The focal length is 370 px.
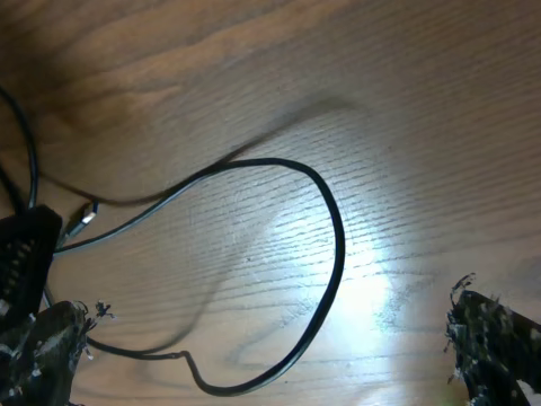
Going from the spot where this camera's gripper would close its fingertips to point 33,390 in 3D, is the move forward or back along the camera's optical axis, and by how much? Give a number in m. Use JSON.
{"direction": "back", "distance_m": 0.020}

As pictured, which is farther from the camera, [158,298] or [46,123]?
[158,298]

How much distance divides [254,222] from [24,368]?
0.195 metres

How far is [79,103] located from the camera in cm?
24.0

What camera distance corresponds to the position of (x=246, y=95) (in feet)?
0.729

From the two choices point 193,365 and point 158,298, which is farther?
point 193,365

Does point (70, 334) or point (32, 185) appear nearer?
point (70, 334)

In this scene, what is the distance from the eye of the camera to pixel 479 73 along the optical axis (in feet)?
0.655

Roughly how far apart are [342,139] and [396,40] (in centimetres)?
6.1

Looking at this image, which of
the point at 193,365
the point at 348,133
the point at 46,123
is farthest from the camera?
the point at 193,365

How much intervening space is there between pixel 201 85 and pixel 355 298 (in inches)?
7.28

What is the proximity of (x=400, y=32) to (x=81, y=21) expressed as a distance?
187 mm

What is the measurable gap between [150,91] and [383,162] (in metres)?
0.153

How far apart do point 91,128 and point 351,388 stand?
29.2 centimetres

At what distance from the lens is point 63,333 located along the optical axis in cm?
8.1

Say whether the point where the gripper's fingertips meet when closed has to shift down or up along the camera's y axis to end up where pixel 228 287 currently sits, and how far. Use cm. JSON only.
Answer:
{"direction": "down", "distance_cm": 3.2}

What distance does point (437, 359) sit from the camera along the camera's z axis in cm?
28.7

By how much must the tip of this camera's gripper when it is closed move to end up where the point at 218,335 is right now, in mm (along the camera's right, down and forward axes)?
(-41, 79, 216)

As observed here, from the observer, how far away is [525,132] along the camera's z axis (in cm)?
20.9

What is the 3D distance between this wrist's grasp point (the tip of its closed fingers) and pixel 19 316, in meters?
0.133

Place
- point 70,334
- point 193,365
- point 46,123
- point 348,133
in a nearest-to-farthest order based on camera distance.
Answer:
point 70,334, point 348,133, point 46,123, point 193,365

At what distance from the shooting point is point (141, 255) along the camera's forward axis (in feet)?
0.940

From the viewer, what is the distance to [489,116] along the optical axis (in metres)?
0.208

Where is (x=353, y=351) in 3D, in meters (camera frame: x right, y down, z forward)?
(0.066, 0.119, 0.296)

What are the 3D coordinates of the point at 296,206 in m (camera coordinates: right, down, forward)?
(0.018, 0.003, 0.249)

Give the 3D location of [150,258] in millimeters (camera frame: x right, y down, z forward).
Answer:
(-95, 44, 287)

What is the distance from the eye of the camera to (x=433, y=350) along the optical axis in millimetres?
283
